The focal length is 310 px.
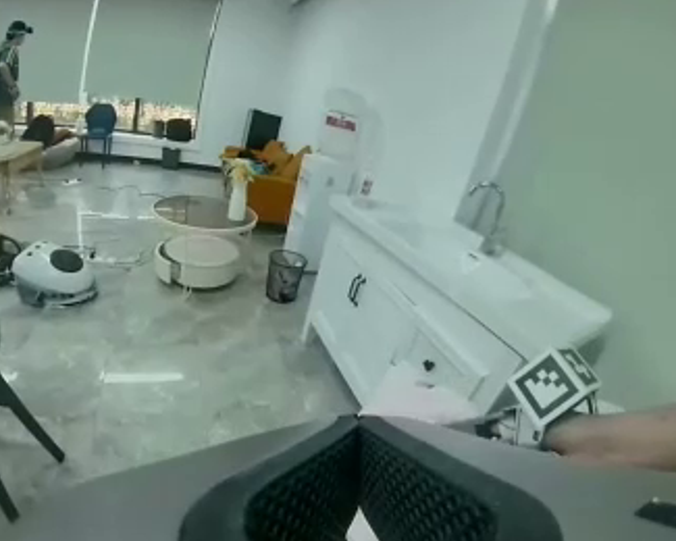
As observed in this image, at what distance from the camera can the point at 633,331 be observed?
0.83 m

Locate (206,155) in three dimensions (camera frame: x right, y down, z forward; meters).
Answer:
(-2.125, -1.855, 4.727)

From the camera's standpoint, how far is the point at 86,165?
3.75 meters

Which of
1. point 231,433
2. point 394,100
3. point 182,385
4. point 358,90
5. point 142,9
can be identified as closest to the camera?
point 231,433

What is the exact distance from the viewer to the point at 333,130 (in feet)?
6.86

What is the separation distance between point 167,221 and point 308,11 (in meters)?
3.83

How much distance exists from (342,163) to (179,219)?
1160mm

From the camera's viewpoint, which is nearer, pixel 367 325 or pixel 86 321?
pixel 367 325

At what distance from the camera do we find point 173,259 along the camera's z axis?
5.769 feet

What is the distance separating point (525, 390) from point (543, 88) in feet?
4.73

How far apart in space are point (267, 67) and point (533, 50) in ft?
14.23

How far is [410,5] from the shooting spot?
5.629ft

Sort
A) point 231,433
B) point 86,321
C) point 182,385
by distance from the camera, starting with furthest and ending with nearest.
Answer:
point 86,321 > point 182,385 > point 231,433

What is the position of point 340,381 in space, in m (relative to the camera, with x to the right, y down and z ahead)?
(0.007, 0.546, 1.492)

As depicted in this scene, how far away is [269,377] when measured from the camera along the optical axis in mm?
1408

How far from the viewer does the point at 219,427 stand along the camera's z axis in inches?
43.45

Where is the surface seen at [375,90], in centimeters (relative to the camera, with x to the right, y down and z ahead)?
(26.0, -130.1, 206.9)

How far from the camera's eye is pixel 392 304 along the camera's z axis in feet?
3.36

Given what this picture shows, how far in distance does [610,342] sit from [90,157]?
19.507ft

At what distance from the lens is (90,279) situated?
1.51 metres

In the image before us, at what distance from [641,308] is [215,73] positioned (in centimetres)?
545.1

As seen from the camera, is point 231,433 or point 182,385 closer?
point 231,433
